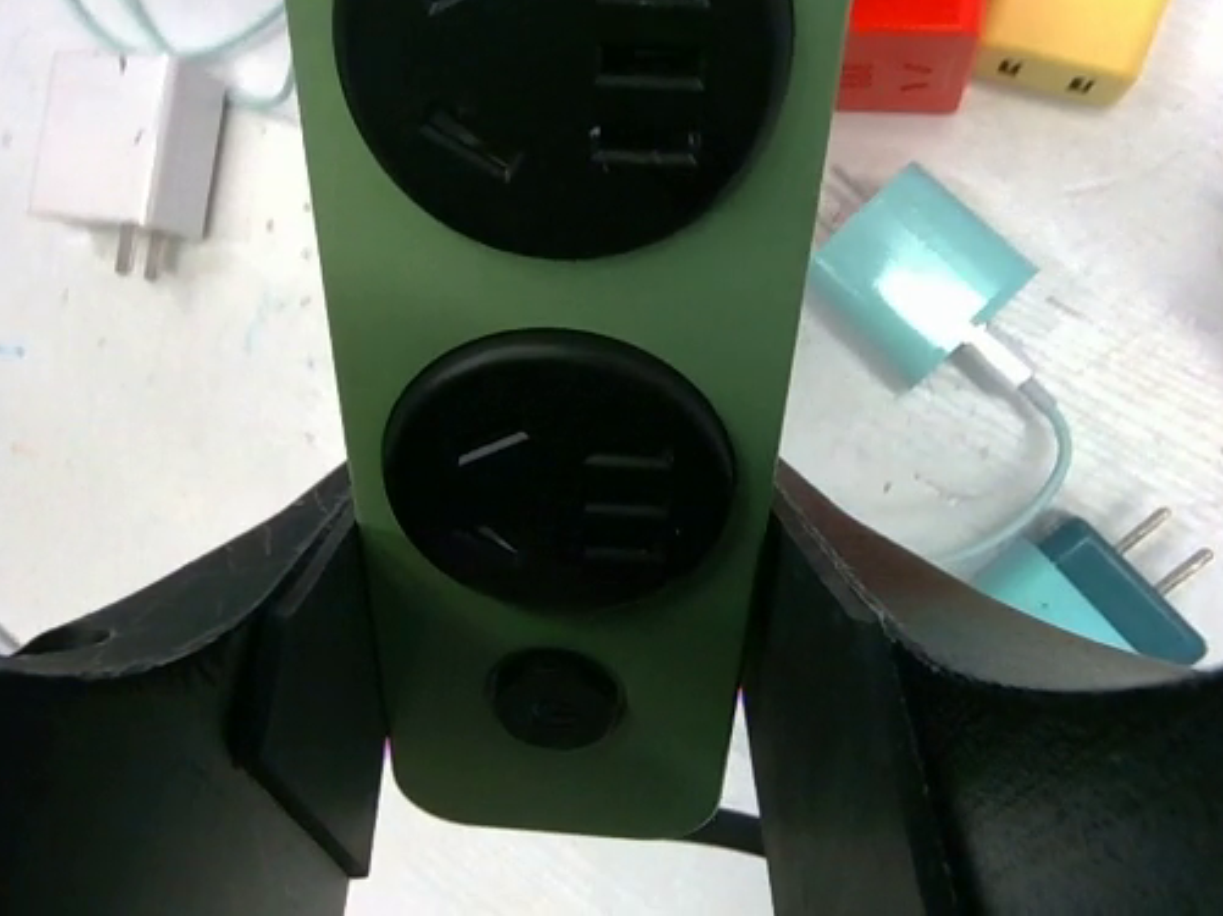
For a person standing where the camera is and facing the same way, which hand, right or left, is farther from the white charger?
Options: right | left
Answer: right
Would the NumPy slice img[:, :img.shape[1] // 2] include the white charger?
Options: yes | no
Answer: yes
